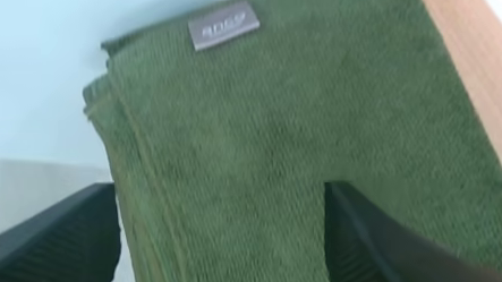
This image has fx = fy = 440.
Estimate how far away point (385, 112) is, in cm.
19.6
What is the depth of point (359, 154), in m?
0.19
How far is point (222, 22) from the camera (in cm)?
21.6
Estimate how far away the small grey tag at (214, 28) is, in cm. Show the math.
Real size ≈ 3.3 cm
Edges: (191, 38), (254, 12)
Size in the image = √((254 − 191)² + (38 − 12)²) = 68 px
Depth = focal length × real size ÷ size in the image = 440 × 3.3 ÷ 68 = 21.4 cm
